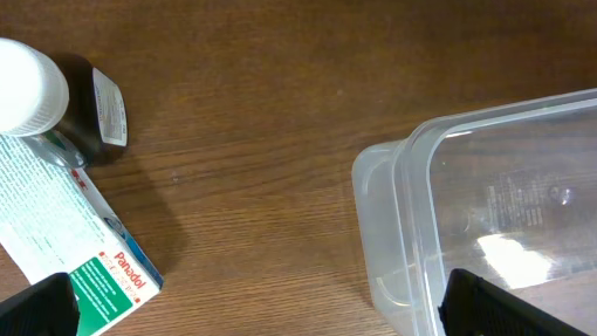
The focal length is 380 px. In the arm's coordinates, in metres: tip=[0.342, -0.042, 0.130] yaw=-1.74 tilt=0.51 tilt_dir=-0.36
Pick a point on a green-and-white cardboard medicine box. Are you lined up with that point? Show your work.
Green-and-white cardboard medicine box: at (52, 233)
Going straight down, the gripper lands at: (237, 221)
Gap right in the image ≈ -0.096 m
Gap up in the image ≈ -0.001 m
Image right, in the arm's axes = (cos(yaw), sin(yaw)) = (cos(-1.74), sin(-1.74)) = (-0.168, -0.986)
Image up, in the arm's axes = (-sin(yaw), cos(yaw)) = (0.986, -0.168)
Move = gap right × image right + gap up × image up = -0.096 × (-0.168, -0.986) + (-0.001) × (0.986, -0.168) = (0.015, 0.095) m
Goal = tip + move = (0.342, -0.042) + (0.015, 0.095) = (0.357, 0.053) m
Length of the move = √(0.015² + 0.095²) = 0.096 m
Lined up (within 0.02 m)? 0.096 ≥ 0.02, so no
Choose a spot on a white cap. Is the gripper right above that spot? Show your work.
White cap: at (8, 86)
Going straight down, the gripper lands at: (237, 221)
Gap right in the image ≈ -0.077 m
Gap up in the image ≈ 0.057 m
Image right, in the arm's axes = (cos(yaw), sin(yaw)) = (cos(-1.74), sin(-1.74)) = (-0.168, -0.986)
Image up, in the arm's axes = (-sin(yaw), cos(yaw)) = (0.986, -0.168)
Move = gap right × image right + gap up × image up = -0.077 × (-0.168, -0.986) + 0.057 × (0.986, -0.168) = (0.069, 0.066) m
Goal = tip + move = (0.342, -0.042) + (0.069, 0.066) = (0.411, 0.024) m
Length of the move = √(0.069² + 0.066²) = 0.095 m
Lined up (within 0.02 m)? 0.095 ≥ 0.02, so no
